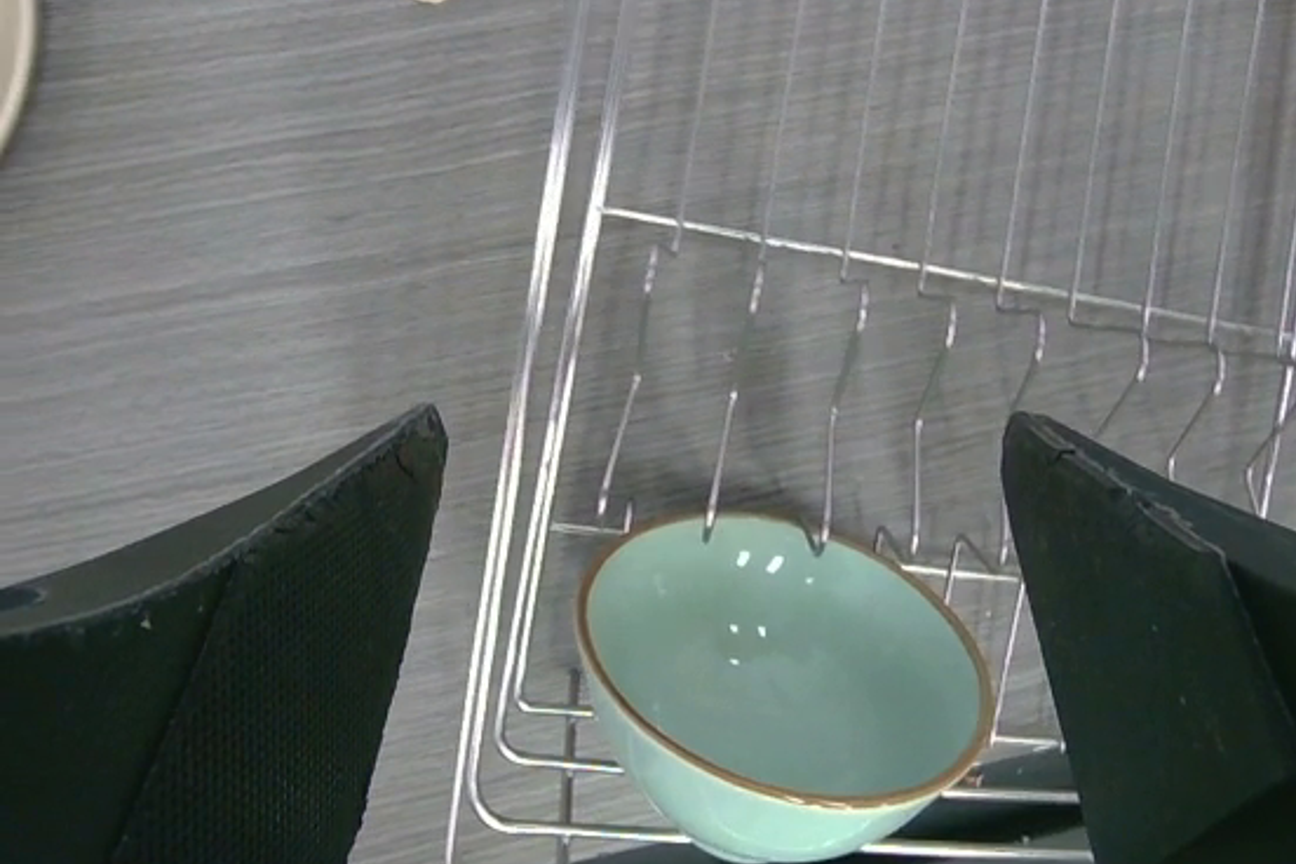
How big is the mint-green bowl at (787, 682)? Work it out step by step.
Real span ~ 11.5 cm
Edge pixels: (653, 524), (901, 828)
Span in the image = sqrt((901 - 653)**2 + (828 - 524)**2) = 392 px
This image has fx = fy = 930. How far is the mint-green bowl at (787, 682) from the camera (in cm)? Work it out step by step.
Depth = focal length * real span / span in the image = 930 * 11.5 / 392 = 27.3 cm
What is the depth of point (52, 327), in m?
0.315
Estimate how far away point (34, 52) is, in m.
0.311
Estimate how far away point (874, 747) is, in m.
0.255
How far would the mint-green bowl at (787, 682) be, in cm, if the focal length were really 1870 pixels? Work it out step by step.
Depth = focal length * real span / span in the image = 1870 * 11.5 / 392 = 54.9 cm
